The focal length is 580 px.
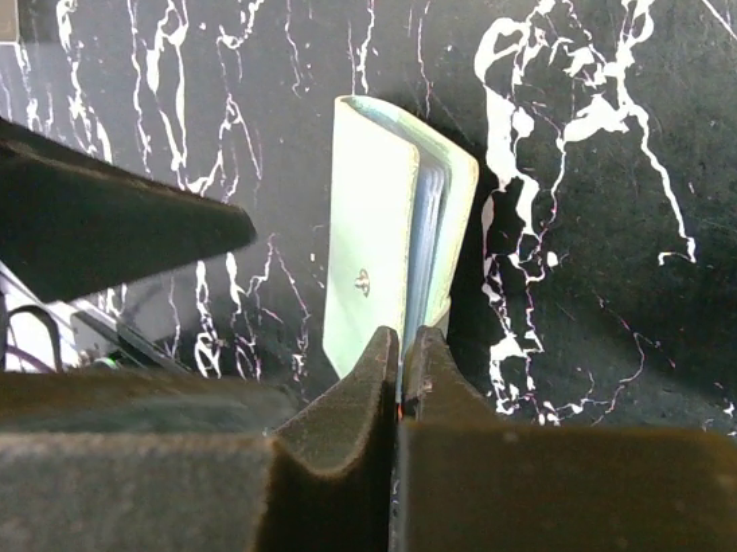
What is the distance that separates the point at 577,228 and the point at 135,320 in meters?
0.35

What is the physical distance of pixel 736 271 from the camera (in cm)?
14.1

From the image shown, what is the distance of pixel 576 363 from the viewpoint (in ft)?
0.60

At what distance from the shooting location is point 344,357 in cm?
23.1

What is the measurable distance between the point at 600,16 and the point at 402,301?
96mm

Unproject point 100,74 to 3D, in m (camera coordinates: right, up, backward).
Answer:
(-0.159, 0.121, -0.367)

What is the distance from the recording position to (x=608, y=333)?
17.2cm

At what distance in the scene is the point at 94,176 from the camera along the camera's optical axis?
18.7 cm

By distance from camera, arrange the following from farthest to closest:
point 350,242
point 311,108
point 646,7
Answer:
point 311,108, point 350,242, point 646,7

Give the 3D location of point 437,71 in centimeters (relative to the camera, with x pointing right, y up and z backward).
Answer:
(2.3, 6.8, -19.1)

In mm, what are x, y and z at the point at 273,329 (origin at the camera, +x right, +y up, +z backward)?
(-48, -28, -308)

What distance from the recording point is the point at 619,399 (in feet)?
0.58

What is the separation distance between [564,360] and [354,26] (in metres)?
0.14

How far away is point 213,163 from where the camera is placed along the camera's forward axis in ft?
1.00

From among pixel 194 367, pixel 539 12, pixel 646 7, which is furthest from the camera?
pixel 194 367

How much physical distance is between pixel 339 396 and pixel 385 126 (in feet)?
0.37

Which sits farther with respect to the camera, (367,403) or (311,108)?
(311,108)

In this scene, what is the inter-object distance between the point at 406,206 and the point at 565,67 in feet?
0.20

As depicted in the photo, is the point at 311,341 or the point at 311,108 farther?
the point at 311,341

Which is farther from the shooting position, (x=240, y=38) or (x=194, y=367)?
(x=194, y=367)

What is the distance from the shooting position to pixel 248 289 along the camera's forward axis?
0.31 metres

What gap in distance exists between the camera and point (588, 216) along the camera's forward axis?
16.6 cm
